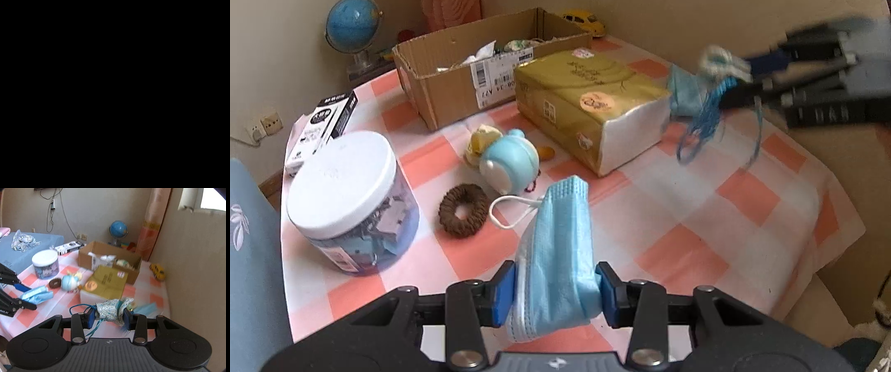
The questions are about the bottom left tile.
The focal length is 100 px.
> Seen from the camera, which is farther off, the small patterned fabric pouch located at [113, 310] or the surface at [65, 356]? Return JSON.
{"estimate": "small patterned fabric pouch located at [113, 310]"}
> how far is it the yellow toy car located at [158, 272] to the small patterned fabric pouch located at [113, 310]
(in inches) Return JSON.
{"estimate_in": 15.1}
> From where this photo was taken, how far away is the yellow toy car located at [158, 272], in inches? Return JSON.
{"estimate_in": 17.2}
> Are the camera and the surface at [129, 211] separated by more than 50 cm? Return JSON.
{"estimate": true}
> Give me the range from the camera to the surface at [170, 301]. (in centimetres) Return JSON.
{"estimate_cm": 33.5}
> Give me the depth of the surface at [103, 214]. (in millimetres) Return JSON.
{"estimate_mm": 1107}
